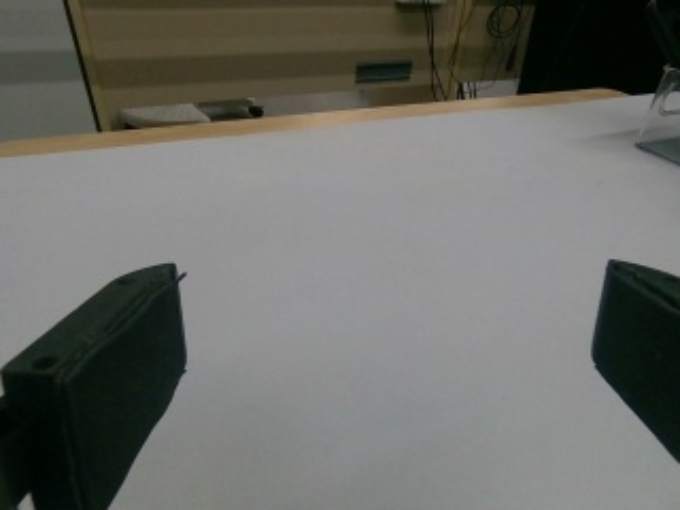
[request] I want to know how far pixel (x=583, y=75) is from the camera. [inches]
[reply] 54.8 in, roughly.
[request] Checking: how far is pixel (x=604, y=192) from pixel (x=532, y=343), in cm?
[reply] About 19.9 cm.
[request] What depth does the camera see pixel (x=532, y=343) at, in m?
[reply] Looks like 0.218 m.
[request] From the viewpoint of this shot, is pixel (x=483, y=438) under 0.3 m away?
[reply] yes
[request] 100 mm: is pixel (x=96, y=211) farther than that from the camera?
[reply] yes
